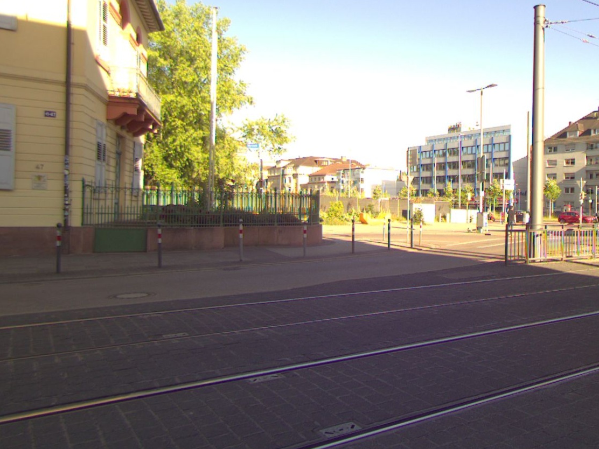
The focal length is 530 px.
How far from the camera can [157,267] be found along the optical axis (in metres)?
12.3

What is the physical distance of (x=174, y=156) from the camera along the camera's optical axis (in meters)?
56.7

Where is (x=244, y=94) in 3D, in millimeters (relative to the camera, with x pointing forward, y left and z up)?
(62842, 6173, 14517)

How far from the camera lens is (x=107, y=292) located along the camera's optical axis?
888 centimetres

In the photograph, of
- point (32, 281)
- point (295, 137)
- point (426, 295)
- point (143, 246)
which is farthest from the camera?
point (295, 137)

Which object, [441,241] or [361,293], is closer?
[361,293]

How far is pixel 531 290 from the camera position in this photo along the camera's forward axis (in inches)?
326

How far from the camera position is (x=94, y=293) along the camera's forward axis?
29.0 feet

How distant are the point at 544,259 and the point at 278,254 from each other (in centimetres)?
701

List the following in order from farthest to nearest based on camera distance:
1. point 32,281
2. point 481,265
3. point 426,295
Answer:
1. point 481,265
2. point 32,281
3. point 426,295

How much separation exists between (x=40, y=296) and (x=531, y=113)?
11369 mm

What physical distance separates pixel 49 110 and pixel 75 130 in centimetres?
73

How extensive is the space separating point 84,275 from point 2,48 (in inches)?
261

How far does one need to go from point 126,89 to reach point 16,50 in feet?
12.4

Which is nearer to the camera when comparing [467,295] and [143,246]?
[467,295]

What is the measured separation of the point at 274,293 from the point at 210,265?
4.77 meters

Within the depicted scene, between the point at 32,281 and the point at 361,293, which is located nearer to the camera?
the point at 361,293

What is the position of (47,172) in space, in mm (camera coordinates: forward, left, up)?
(14717, 6335, 1301)

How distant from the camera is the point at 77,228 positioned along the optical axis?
15.0 meters

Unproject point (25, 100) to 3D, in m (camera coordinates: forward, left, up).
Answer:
(14.45, 6.76, 3.00)

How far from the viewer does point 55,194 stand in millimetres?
14812

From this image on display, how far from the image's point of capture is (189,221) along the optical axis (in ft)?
53.6

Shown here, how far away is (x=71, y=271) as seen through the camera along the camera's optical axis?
11600 millimetres
